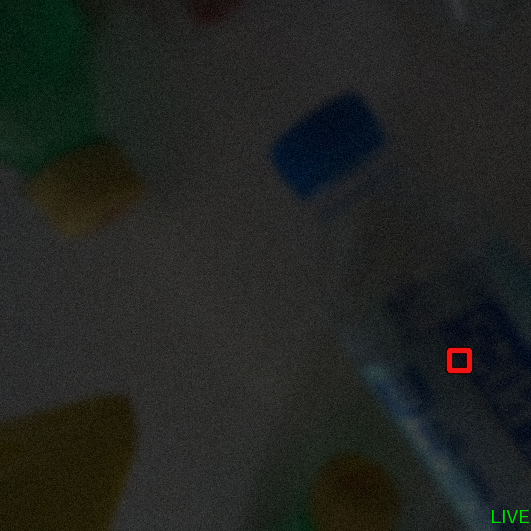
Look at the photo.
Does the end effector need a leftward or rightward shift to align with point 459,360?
right
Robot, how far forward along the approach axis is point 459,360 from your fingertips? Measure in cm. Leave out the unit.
2.0
